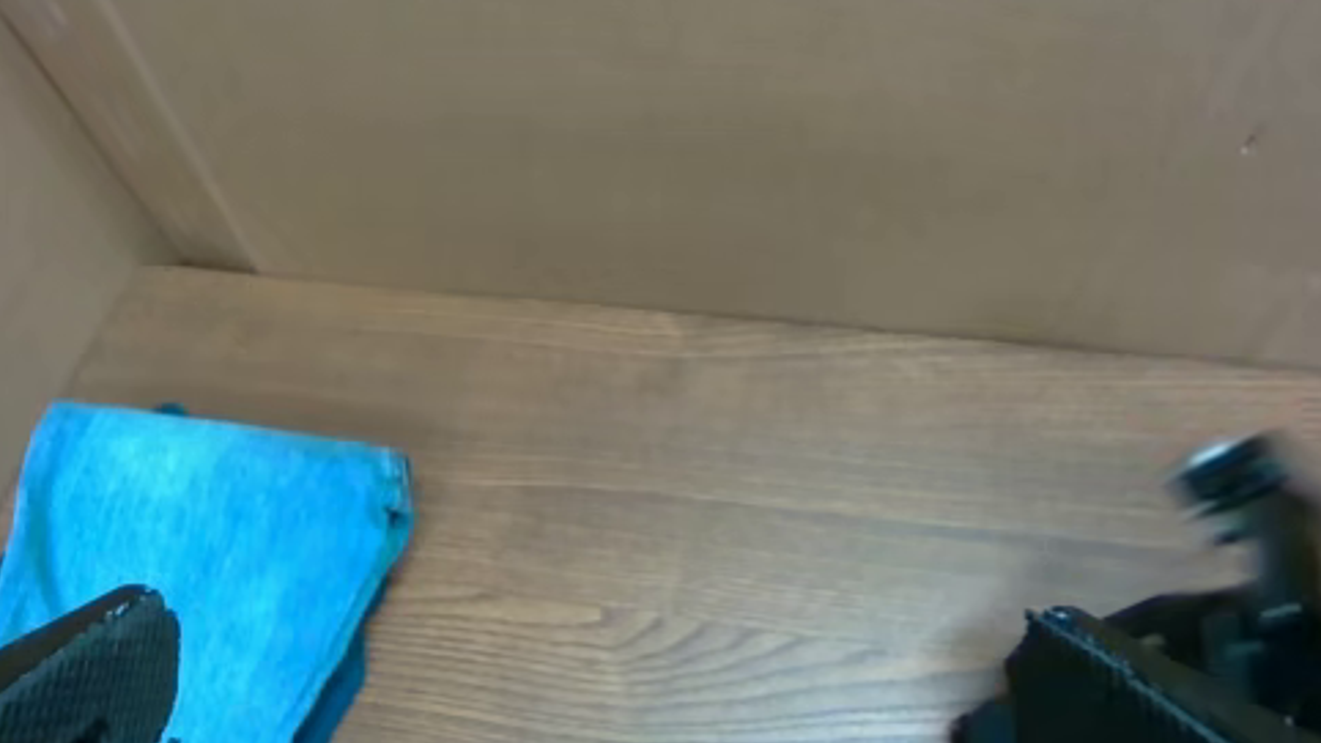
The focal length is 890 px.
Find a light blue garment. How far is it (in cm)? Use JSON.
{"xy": [245, 516], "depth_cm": 55.9}
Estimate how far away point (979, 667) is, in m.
0.570
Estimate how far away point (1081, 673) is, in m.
0.083
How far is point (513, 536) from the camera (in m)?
0.642
